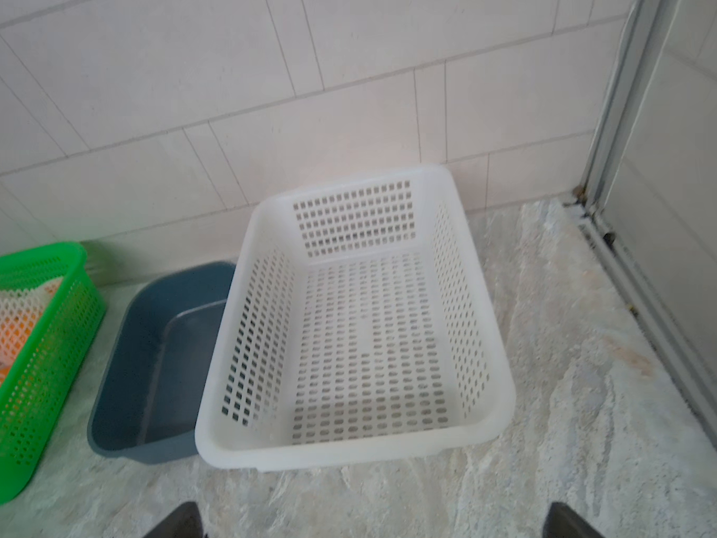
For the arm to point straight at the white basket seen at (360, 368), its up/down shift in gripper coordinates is 15.5 cm down.
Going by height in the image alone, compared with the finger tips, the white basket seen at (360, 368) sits higher.
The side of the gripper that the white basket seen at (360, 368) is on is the left.
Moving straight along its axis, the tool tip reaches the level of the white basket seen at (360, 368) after 28.9 cm.
